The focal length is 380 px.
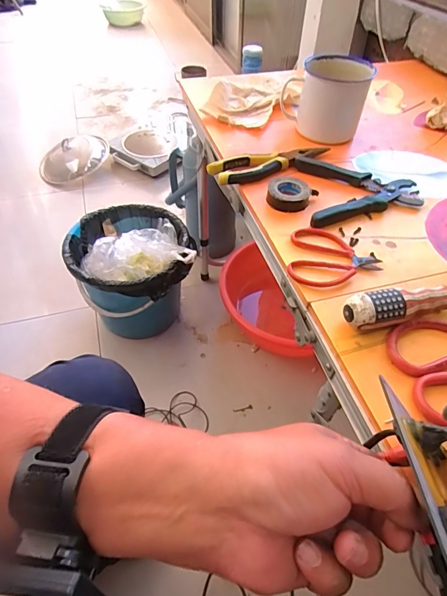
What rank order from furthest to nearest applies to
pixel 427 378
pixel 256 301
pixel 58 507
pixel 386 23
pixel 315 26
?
pixel 256 301
pixel 315 26
pixel 386 23
pixel 427 378
pixel 58 507

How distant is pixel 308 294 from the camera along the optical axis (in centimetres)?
39.3

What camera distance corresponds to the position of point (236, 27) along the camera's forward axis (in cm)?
215.9

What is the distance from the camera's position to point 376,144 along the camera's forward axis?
1.967 feet

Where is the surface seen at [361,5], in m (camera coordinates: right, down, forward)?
(0.326, -0.693, 0.899)

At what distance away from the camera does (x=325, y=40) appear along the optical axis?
1011mm

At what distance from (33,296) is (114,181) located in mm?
605

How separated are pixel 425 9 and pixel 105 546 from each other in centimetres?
102.5

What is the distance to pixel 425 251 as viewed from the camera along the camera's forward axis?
441 millimetres

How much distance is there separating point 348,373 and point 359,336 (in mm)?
41

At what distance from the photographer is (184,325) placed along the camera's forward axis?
1.04 m

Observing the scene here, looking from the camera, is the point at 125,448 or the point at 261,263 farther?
the point at 261,263

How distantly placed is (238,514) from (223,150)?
0.53 meters

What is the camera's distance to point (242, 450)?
0.20 meters

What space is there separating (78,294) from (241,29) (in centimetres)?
189.1

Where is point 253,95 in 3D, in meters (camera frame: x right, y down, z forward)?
(0.052, -0.345, 0.647)

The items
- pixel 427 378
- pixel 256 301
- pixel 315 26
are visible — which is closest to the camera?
pixel 427 378

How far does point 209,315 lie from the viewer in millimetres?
1073

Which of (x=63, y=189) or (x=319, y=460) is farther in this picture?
(x=63, y=189)

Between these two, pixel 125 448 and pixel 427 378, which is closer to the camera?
pixel 125 448

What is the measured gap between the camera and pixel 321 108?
567mm

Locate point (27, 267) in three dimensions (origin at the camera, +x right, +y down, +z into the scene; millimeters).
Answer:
(-611, -94, 1184)

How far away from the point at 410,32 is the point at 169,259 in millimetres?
698
